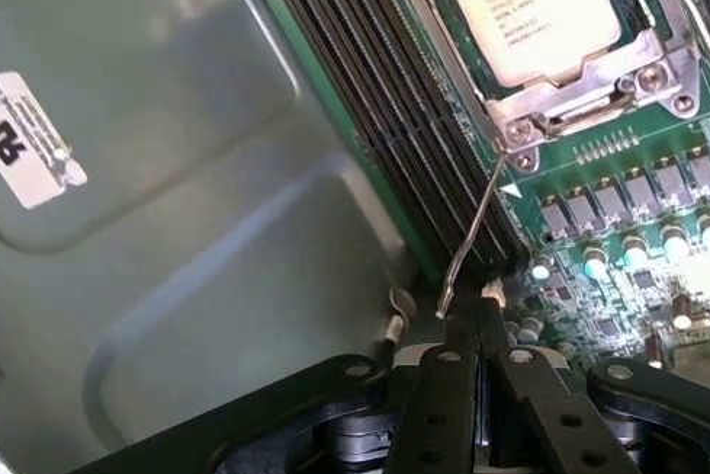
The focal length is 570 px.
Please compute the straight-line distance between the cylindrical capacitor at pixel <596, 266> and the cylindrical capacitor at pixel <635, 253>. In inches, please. approximately 0.6 inches
